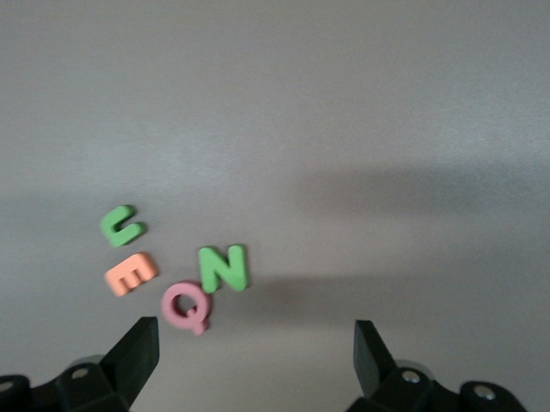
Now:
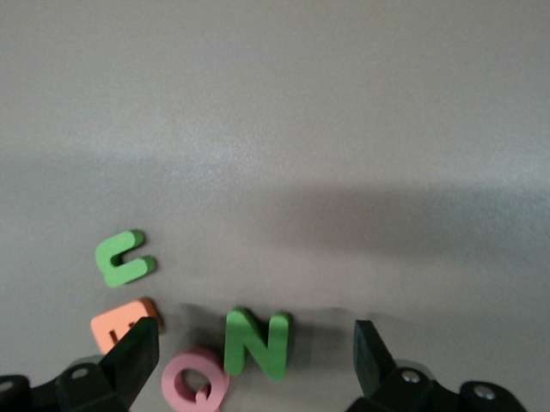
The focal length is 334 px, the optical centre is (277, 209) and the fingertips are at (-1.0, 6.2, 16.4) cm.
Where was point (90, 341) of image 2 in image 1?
[106, 290]
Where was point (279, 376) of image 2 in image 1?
[241, 286]
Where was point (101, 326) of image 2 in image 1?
[112, 277]
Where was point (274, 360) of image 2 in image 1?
[236, 276]
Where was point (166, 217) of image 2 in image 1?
[147, 192]
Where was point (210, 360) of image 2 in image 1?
[194, 286]
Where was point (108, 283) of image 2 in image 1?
[112, 245]
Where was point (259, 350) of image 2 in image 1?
[225, 272]
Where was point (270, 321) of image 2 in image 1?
[229, 249]
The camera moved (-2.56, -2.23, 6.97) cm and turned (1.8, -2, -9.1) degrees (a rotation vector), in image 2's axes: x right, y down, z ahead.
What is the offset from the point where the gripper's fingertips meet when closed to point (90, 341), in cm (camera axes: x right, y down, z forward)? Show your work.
Match in image 1: (106, 290)
Lens distortion: small
Corrected for the turn = (106, 290) rotated by (-1.8, 2, 9.1) degrees = (108, 273)
Parallax in y = 273 - 341 = -68 px
Pixels from centre = 273 - 209 = 64 px
Depth = (focal length * move down - pixels from centre * move ahead) / parallax = (334 * (-2.23) - 64 * 6.97) / (-68) = (-744.82 - 446.08) / (-68) = -1190.9 / (-68) = 17.5 cm
Right of the camera = (x - centre x) * depth / focal length = (90 - 277) * 17.5 / 334 = -9.8 cm
Down from the camera = (y - centre y) * depth / focal length = (341 - 209) * 17.5 / 334 = 6.9 cm
From the fingertips = (right, down, depth) - fingertips = (-9.8, 6.9, 17.5) - (-1.0, 6.2, 16.4) = (-8.8, 0.7, 1.1) cm
Between the fingers? no
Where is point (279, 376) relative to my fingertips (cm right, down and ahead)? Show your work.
Match in image 1: (241, 286)
Lens distortion: small
Corrected for the turn = (241, 286) rotated by (-1.8, 2, 9.1) degrees = (240, 291)
Parallax in y = 291 - 376 = -85 px
Pixels from centre = 291 - 209 = 82 px
Depth = (focal length * move down - pixels from centre * move ahead) / parallax = (334 * (-2.23) - 82 * 6.97) / (-85) = (-744.82 - 571.54) / (-85) = -1316.36 / (-85) = 15.5 cm
Right of the camera = (x - centre x) * depth / focal length = (279 - 277) * 15.5 / 334 = 0.1 cm
Down from the camera = (y - centre y) * depth / focal length = (376 - 209) * 15.5 / 334 = 7.8 cm
From the fingertips = (right, down, depth) - fingertips = (0.1, 7.8, 15.5) - (-1.0, 6.2, 16.4) = (1.1, 1.6, -0.9) cm
Between the fingers? maybe
